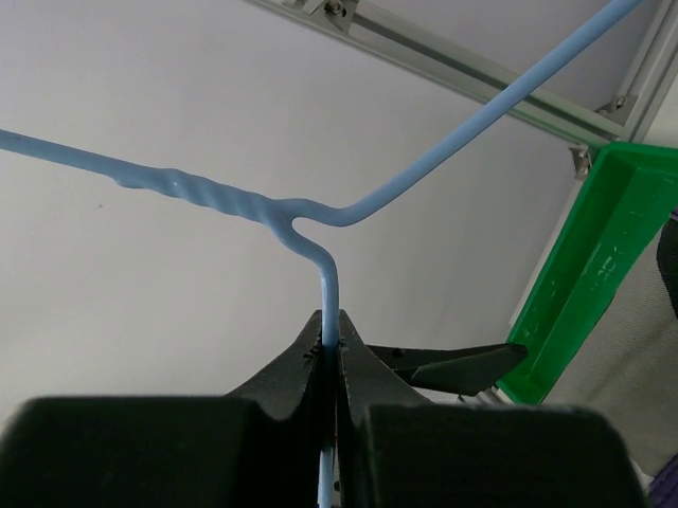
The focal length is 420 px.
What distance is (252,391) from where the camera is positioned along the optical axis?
78 mm

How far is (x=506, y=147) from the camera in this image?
23.49 inches

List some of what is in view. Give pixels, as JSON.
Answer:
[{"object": "light-blue wire hanger", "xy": [331, 291]}]

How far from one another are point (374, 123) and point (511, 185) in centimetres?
23.7

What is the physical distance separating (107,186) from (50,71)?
13.2 centimetres

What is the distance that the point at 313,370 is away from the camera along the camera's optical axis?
0.091 metres

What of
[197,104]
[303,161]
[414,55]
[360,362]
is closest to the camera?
[360,362]

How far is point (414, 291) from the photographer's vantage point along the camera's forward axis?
656 mm

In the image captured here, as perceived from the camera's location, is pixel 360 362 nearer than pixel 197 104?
Yes

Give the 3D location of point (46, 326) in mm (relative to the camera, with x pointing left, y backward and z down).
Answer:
(390, -546, 92)

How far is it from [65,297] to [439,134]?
0.544m

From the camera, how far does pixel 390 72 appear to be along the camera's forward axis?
520mm

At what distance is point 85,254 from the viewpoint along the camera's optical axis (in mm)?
524

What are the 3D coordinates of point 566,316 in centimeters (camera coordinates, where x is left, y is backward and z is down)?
(-33.2, -60.1, 8.7)

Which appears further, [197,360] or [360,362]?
[197,360]

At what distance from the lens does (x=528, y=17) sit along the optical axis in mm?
550

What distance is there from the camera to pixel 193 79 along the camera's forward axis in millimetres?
478

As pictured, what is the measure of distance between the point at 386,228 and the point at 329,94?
19.9 centimetres
